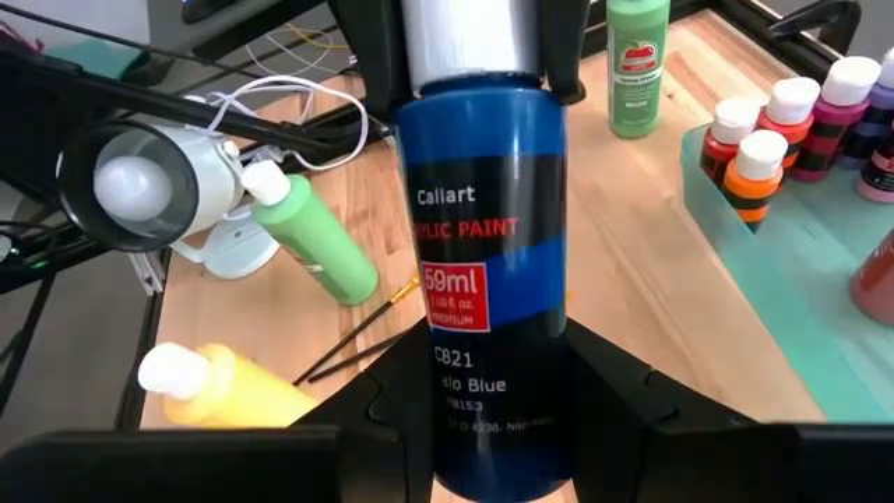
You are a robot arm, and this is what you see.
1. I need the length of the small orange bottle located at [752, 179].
approx. 61 millimeters
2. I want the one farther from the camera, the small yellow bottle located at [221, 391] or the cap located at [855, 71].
the cap
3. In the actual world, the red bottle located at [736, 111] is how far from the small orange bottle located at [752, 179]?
approx. 51 millimeters
